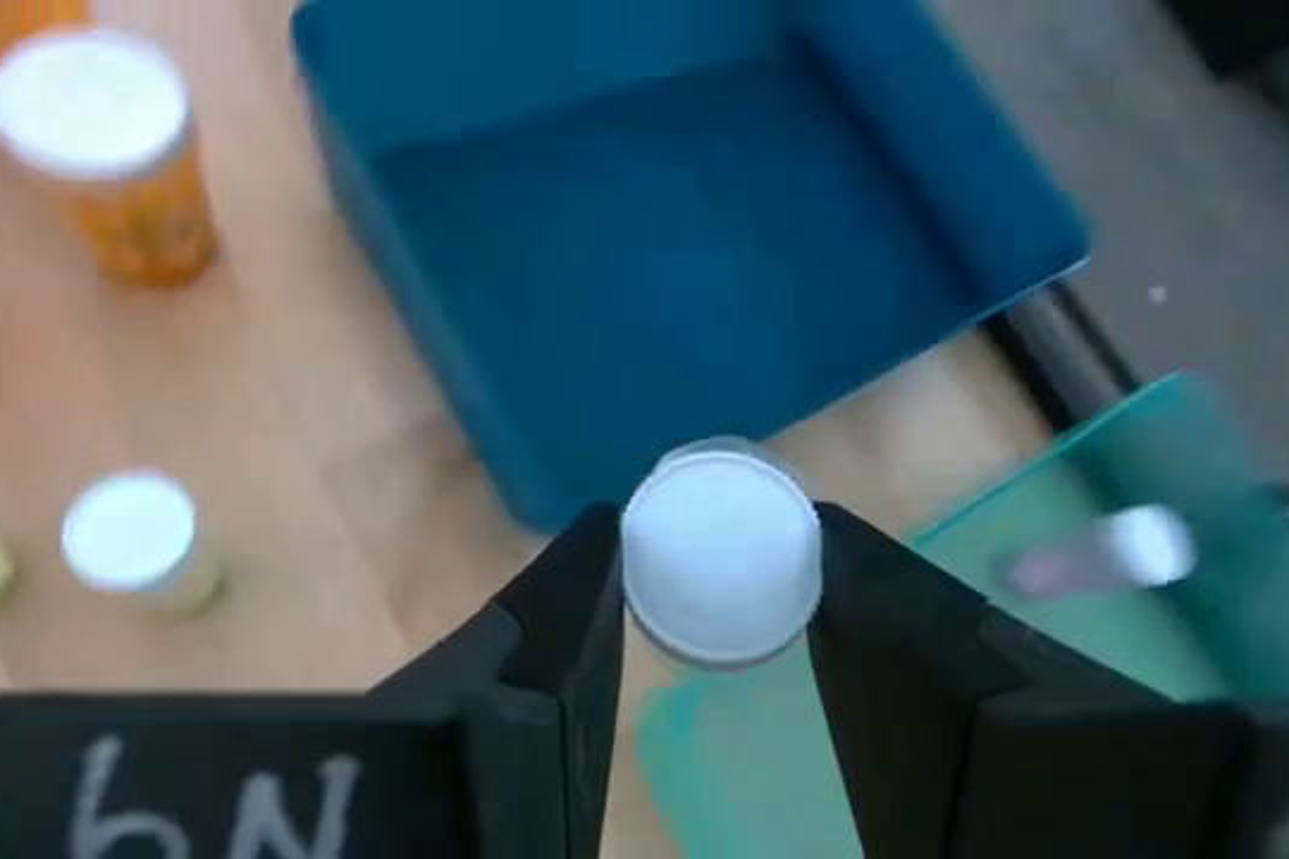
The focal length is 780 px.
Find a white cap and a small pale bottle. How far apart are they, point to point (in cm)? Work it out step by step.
White cap: pixel (89, 103), depth ≈ 19.8 cm
Small pale bottle: pixel (132, 540), depth ≈ 17.1 cm
Difference in the image plane ≈ 11.2 cm
Depth difference = 19.8 - 17.1 = 2.7 cm
Distance = √(difference in the image plane² + depth difference²) = √(11.2² + 2.7²) = 11.5 cm
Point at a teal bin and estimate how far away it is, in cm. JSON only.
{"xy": [1249, 633], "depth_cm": 31.3}
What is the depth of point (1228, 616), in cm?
31.7
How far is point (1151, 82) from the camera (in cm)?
162.3
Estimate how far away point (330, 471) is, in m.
0.251
